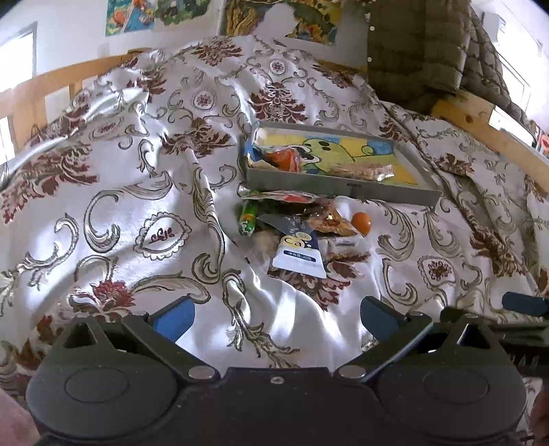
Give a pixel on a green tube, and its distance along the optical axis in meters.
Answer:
[247,219], 0.275 meters

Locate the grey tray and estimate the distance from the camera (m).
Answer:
[343, 189], 0.383 m

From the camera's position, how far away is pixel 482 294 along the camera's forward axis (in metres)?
0.253

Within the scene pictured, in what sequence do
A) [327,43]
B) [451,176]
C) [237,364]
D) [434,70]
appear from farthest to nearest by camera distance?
[327,43] > [434,70] > [451,176] > [237,364]

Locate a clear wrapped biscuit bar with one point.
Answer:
(367, 170)

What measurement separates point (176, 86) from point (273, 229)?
0.518m

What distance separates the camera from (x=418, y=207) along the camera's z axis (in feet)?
1.300

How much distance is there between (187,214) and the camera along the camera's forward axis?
28.1 centimetres

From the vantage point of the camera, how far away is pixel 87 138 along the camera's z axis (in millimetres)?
324

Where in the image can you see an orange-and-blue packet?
[274, 158]

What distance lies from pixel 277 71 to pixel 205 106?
0.862 feet

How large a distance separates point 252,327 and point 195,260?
3.53 inches

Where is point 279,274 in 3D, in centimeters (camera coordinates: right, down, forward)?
(0.1, 3.9, 26.1)

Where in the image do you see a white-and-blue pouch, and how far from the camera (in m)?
(300, 250), 0.222 m

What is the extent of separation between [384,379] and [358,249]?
0.256 m

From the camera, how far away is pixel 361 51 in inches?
37.57

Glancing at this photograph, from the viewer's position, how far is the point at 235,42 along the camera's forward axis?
0.645 m

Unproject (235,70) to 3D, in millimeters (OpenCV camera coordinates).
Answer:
(-116, -455, 590)

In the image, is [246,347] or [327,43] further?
[327,43]

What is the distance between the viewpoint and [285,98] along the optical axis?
60.5 centimetres

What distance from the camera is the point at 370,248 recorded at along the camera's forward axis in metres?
0.319
